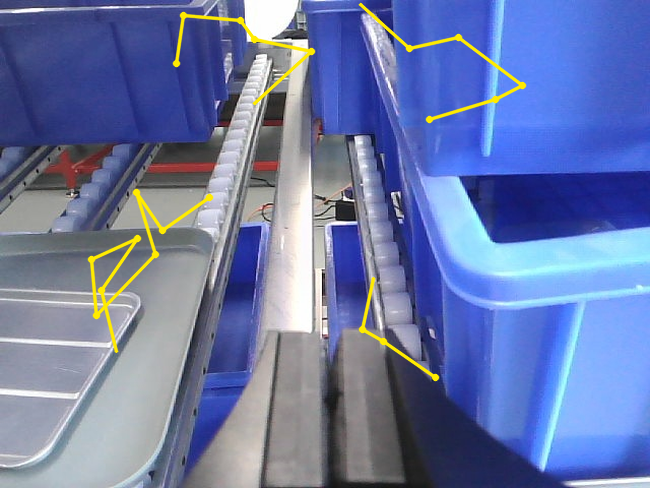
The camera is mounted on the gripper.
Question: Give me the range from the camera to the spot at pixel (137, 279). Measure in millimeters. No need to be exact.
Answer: 429

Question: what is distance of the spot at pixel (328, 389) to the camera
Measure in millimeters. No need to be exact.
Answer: 96

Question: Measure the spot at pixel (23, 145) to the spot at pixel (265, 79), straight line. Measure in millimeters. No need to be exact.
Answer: 448

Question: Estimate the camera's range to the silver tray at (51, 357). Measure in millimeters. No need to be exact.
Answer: 356

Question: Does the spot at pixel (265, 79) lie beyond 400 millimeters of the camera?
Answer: Yes

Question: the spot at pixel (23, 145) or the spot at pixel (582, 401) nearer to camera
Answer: spot at pixel (582, 401)

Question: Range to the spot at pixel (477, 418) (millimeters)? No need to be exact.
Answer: 259

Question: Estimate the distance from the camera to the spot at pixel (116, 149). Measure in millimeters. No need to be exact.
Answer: 671

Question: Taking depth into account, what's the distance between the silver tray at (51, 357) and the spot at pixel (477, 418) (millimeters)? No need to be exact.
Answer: 287

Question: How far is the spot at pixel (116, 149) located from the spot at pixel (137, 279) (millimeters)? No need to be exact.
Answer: 307

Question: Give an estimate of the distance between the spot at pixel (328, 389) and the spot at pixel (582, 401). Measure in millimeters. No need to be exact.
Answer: 179

